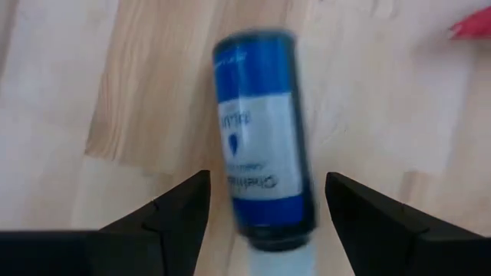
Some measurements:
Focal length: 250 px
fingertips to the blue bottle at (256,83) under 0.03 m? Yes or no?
no
